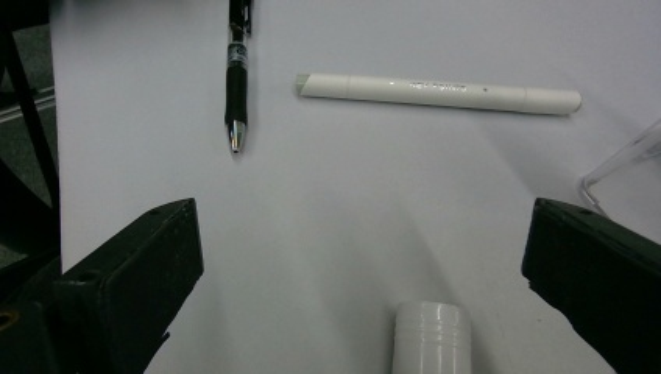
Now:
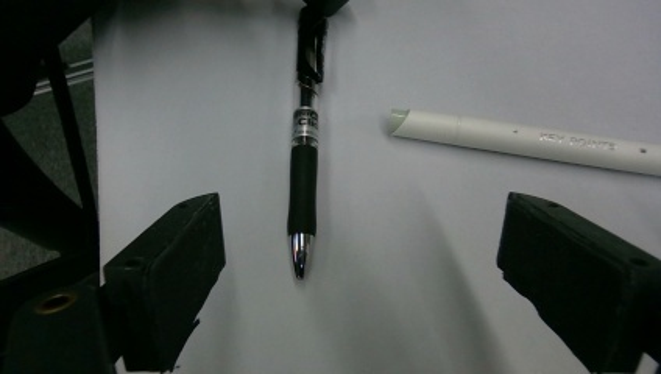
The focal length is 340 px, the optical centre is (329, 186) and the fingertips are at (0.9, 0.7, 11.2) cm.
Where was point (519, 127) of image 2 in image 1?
[395, 79]
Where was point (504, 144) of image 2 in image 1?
[385, 94]
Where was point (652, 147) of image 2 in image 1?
[492, 87]
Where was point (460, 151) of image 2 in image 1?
[353, 104]
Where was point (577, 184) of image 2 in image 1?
[444, 122]
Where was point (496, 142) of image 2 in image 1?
[379, 93]
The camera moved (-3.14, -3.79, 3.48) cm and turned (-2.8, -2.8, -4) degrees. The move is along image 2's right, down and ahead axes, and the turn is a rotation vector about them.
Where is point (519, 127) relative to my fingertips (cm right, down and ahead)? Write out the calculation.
In image 1: (395, 79)
Lens distortion: small
Corrected for the turn = (395, 79) rotated by (2.8, 2.8, 4) degrees = (422, 65)
Parallax in x = 422 − 519 = -97 px
Pixels from centre = 422 − 329 = 93 px
Depth = (focal length × move right − pixels from centre × move ahead) / parallax = (340 × (-3.14) − 93 × 3.48) / (-97) = (-1067.6 − 323.64) / (-97) = -1391.24 / (-97) = 14.3 cm
Right of the camera = (x − centre x) × depth / focal length = (519 − 329) × 14.3 / 340 = 8.0 cm
Down from the camera = (y − centre y) × depth / focal length = (127 − 186) × 14.3 / 340 = -2.5 cm
Offset = (right, down, depth) − fingertips = (8.0, -2.5, 14.3) − (0.9, 0.7, 11.2) = (7.1, -3.2, 3.1) cm
Between the fingers? no
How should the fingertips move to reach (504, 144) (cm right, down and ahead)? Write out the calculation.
In image 1: (385, 94)
Lens distortion: small
Corrected for the turn = (385, 94) rotated by (2.8, 2.8, 4) degrees = (410, 80)
Parallax in x = 410 − 504 = -94 px
Pixels from centre = 410 − 329 = 81 px
Depth = (focal length × move right − pixels from centre × move ahead) / parallax = (340 × (-3.14) − 81 × 3.48) / (-94) = (-1067.6 − 281.88) / (-94) = -1349.48 / (-94) = 14.4 cm
Right of the camera = (x − centre x) × depth / focal length = (504 − 329) × 14.4 / 340 = 7.4 cm
Down from the camera = (y − centre y) × depth / focal length = (144 − 186) × 14.4 / 340 = -1.8 cm
Offset = (right, down, depth) − fingertips = (7.4, -1.8, 14.4) − (0.9, 0.7, 11.2) = (6.5, -2.5, 3.2) cm
Between the fingers? no
